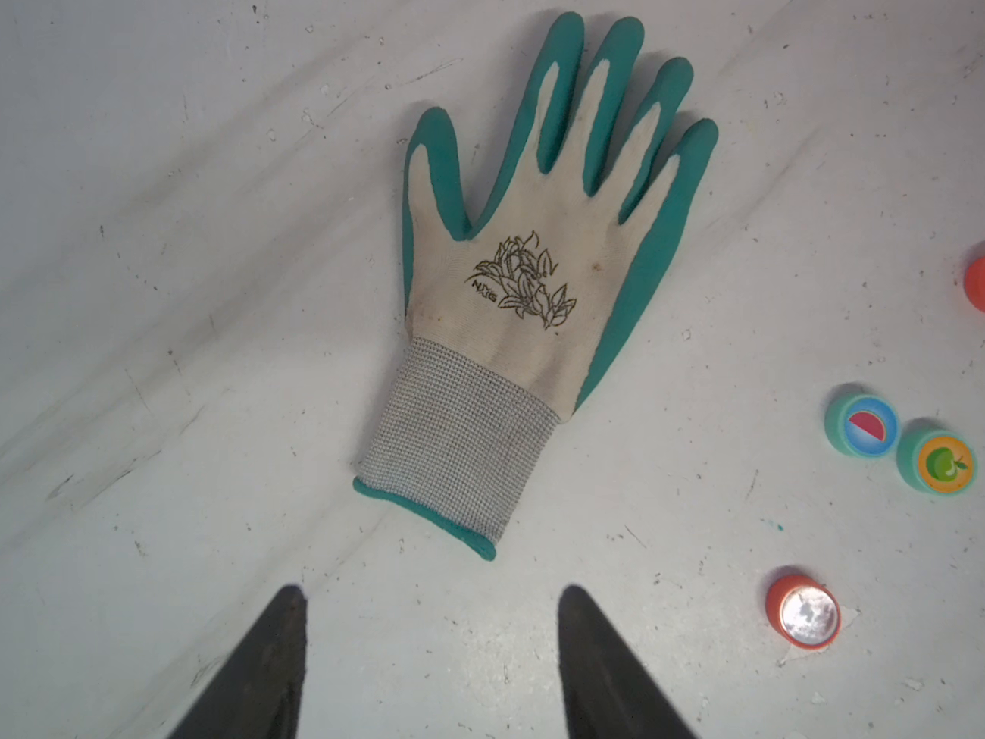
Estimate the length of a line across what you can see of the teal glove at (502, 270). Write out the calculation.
Real size ≈ 22.4 cm
Edge pixels: (381, 498), (636, 20)
Size in the image = √((636 − 381)² + (498 − 20)²) = 542 px
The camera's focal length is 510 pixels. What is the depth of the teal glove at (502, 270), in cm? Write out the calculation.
Distance from the camera = focal length × real size ÷ size in the image = 510 × 22.4 ÷ 542 = 21.1 cm
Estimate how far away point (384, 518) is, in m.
0.236
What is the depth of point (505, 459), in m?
0.224
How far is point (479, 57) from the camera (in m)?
0.246
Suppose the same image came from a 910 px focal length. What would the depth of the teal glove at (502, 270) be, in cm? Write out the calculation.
Distance from the camera = focal length × real size ÷ size in the image = 910 × 22.4 ÷ 542 = 37.6 cm
